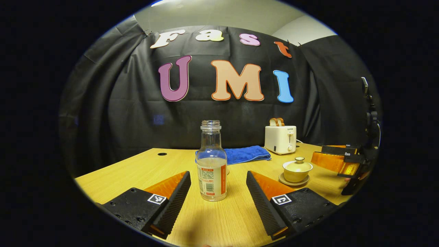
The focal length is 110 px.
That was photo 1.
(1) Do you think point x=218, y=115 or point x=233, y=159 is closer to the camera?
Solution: point x=233, y=159
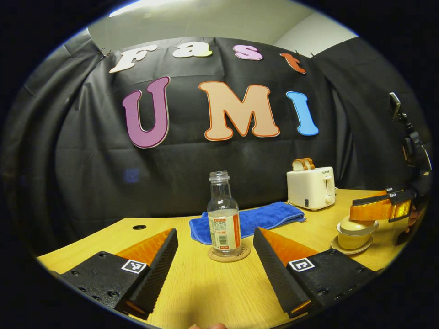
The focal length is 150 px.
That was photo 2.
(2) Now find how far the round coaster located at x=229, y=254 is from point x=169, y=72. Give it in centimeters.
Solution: 80.8
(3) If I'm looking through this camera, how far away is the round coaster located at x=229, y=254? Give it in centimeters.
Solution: 23.8
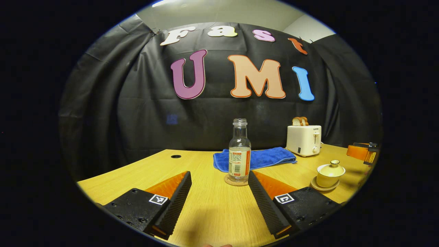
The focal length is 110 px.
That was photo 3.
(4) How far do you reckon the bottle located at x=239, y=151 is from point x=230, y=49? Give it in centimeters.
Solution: 67.7
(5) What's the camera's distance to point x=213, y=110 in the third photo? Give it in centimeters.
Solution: 56.9
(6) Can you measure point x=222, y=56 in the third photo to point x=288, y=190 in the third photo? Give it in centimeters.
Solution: 71.5
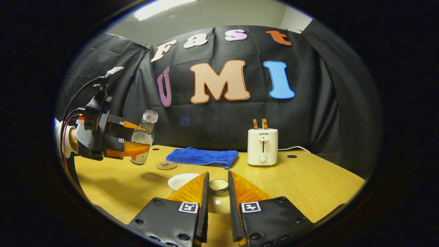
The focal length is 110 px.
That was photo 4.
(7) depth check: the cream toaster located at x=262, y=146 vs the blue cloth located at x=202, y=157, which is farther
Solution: blue cloth
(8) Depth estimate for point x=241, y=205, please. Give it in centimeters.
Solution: 6.3
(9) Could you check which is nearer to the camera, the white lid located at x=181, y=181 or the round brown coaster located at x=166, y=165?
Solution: white lid
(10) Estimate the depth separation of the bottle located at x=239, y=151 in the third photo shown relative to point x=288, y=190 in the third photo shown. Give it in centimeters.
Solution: 17.8
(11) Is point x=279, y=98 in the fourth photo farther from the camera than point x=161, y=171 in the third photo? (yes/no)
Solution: yes
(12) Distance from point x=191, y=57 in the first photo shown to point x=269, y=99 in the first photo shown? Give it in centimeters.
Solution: 64.6
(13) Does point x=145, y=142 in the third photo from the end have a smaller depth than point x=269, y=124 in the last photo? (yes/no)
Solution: yes
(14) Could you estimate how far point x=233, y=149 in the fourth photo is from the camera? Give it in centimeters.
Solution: 72.5
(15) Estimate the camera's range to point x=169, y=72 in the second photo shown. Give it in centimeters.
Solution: 54.2
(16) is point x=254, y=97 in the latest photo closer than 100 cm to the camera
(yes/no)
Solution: yes
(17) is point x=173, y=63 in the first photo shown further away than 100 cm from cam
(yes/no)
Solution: no
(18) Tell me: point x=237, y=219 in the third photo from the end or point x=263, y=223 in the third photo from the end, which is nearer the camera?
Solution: point x=237, y=219 in the third photo from the end
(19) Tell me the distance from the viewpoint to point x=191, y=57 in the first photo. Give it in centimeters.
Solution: 61.4
